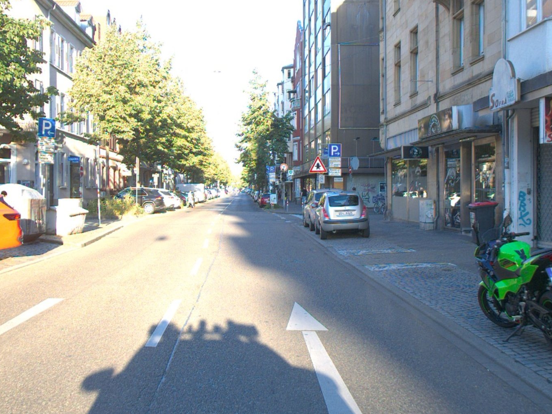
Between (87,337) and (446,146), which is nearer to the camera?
(87,337)

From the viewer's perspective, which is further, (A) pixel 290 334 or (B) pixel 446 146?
(B) pixel 446 146

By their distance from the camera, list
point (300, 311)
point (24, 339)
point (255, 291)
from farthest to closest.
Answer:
1. point (255, 291)
2. point (300, 311)
3. point (24, 339)

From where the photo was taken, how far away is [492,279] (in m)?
7.35

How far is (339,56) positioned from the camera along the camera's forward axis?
170ft

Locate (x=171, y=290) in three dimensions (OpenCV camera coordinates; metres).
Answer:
(-1.66, 1.27, 10.43)

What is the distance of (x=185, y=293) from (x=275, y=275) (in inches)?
110

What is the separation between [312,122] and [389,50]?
121ft

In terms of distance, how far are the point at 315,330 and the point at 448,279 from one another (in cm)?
476

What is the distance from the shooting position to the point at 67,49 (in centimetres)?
4728

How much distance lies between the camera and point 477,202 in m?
18.1

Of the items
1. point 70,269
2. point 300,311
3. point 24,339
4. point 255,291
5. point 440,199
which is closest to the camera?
point 24,339

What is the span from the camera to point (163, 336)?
7199 mm

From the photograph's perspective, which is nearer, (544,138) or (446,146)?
(544,138)

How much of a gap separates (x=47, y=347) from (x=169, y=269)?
666 cm

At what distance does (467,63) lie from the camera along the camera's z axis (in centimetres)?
2074

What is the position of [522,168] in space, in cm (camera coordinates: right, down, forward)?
(630, -93, 1705)

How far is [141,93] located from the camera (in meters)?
40.6

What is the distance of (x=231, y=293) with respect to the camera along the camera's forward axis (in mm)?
10273

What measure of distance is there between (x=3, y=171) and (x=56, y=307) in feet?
120

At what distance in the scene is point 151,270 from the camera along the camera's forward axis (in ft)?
43.3

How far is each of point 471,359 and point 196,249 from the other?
12.1 metres

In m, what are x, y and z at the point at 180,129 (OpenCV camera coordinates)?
(-9.68, -7.51, 66.52)
